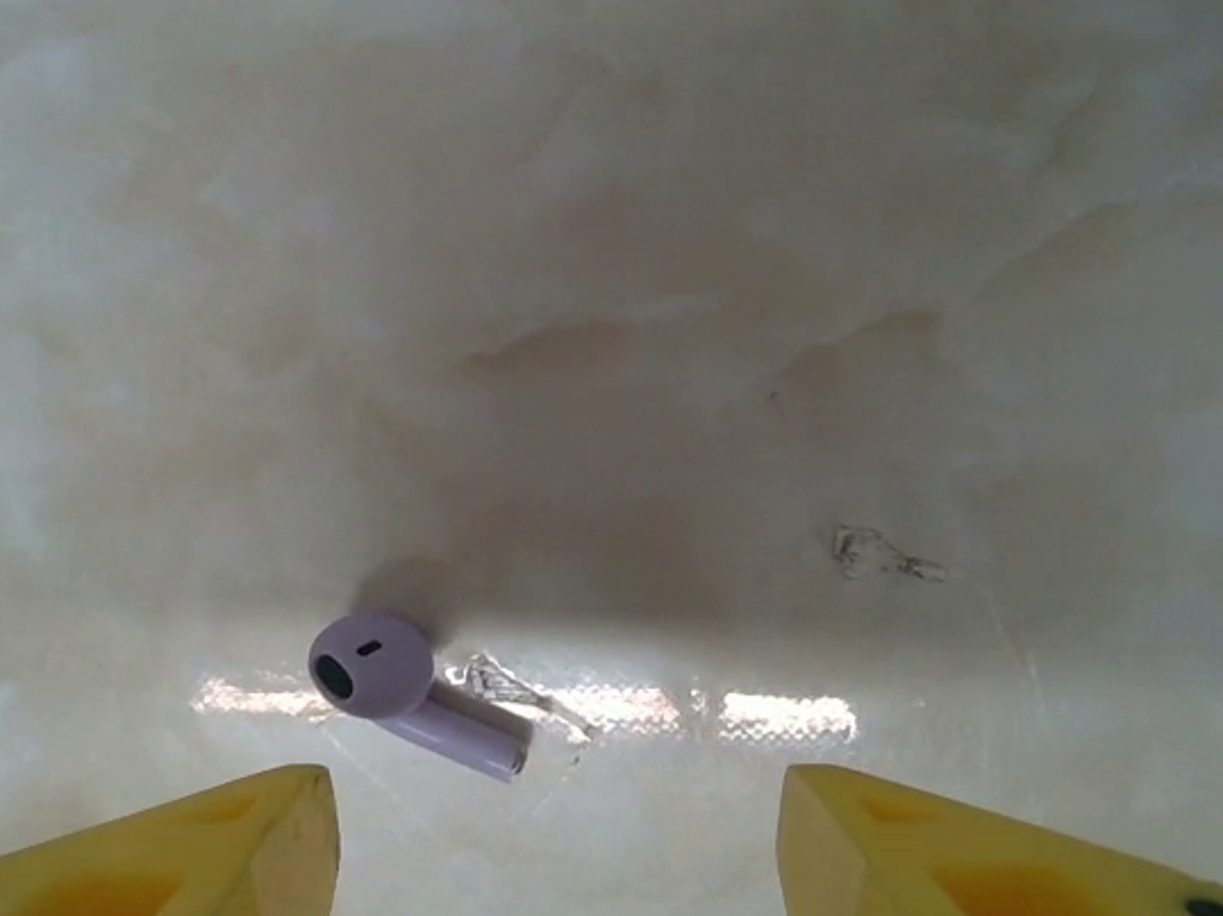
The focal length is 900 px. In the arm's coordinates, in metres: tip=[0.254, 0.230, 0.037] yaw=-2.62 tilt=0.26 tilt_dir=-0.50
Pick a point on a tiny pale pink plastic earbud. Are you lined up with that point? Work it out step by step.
Tiny pale pink plastic earbud: at (373, 664)
Where the gripper would land: (587, 681)
Gap right in the picture ≈ -0.026 m
Gap up in the picture ≈ 0.007 m
Picture right, in the arm's axes = (cos(yaw), sin(yaw)) = (cos(-2.62), sin(-2.62)) = (-0.867, -0.498)
Picture up, in the arm's axes = (-sin(yaw), cos(yaw)) = (0.498, -0.867)
Move = gap right * picture right + gap up * picture up = -0.026 * (-0.867, -0.498) + 0.007 * (0.498, -0.867) = (0.026, 0.007) m
New position = tip + move = (0.254, 0.230) + (0.026, 0.007) = (0.280, 0.237) m
Distance to move = sqrt(0.026^2 + 0.007^2) = 0.027 m
Lined up (within 0.02 m)? 0.027 >= 0.02, so no
